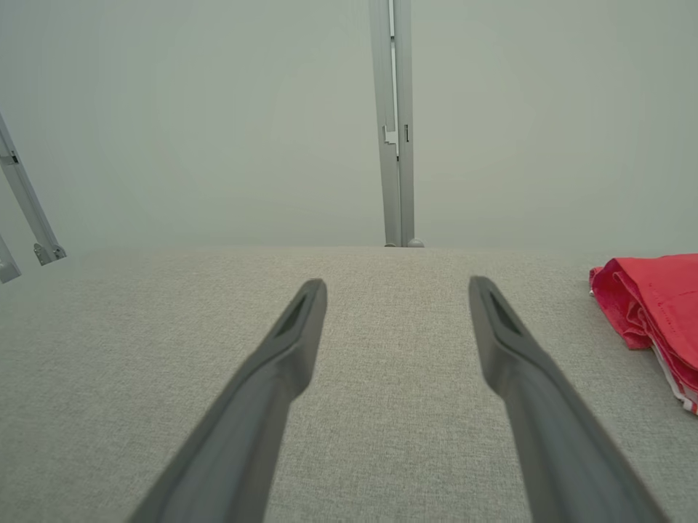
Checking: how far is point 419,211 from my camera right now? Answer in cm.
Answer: 82.4 centimetres
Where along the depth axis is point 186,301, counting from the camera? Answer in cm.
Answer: 43.0 centimetres
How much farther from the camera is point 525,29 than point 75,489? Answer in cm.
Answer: 38.0 centimetres
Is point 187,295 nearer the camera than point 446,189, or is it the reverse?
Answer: Point 187,295
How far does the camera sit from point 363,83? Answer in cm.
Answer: 73.1 centimetres
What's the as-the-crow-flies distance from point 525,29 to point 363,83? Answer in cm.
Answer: 32.3 centimetres
